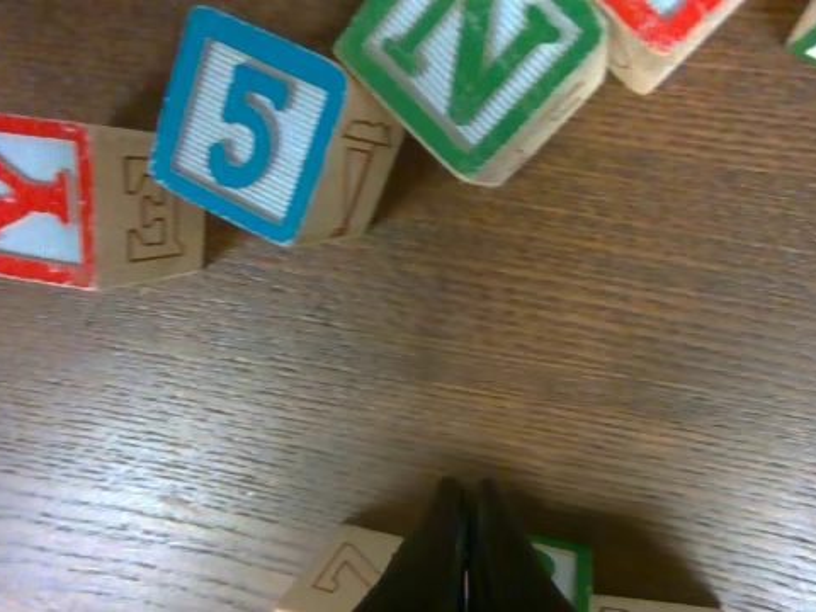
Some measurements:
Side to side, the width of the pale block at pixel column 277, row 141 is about 0.04 m.
